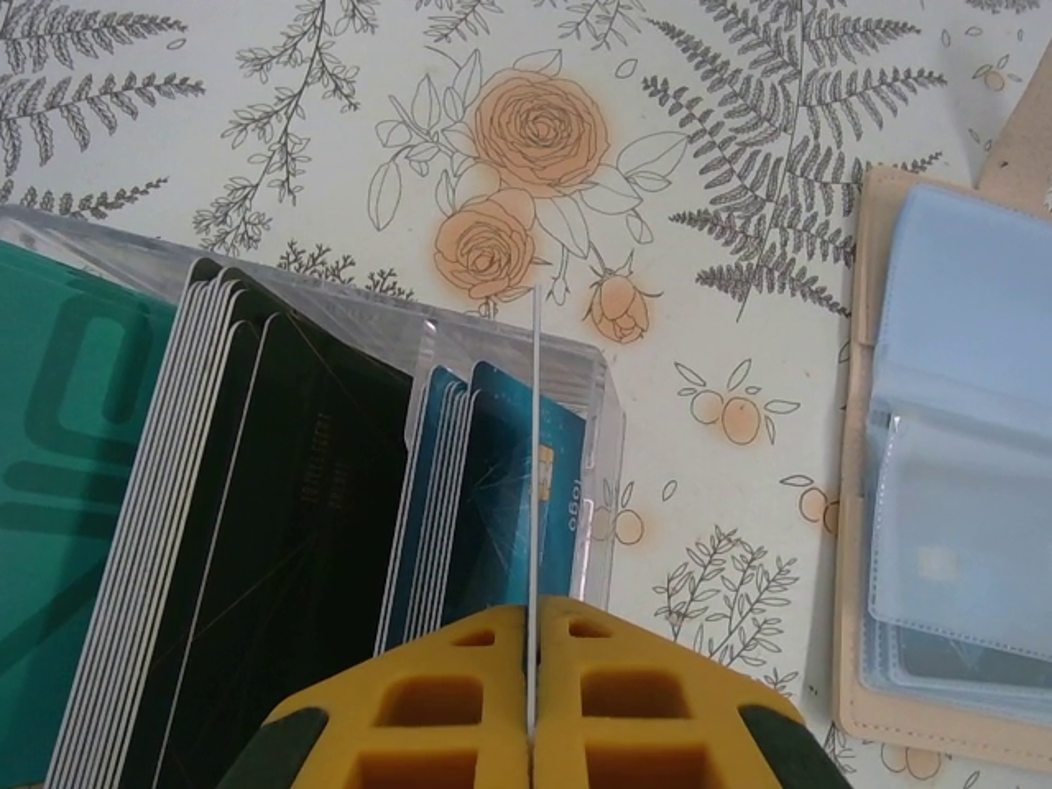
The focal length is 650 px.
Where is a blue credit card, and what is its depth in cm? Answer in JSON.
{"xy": [490, 543], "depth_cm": 11.5}
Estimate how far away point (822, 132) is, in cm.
20.0
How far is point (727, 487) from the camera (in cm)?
17.0
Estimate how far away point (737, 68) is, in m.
0.20
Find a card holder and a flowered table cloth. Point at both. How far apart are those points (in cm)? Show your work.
Card holder: pixel (962, 516), depth ≈ 16.8 cm
Flowered table cloth: pixel (651, 160), depth ≈ 18.9 cm
Offset in the image plane ≈ 12.7 cm
Depth offset = 18.9 − 16.8 = 2.1 cm
Straight-line distance = √(offset in the image plane² + depth offset²) = √(12.7² + 2.1²) = 12.9 cm
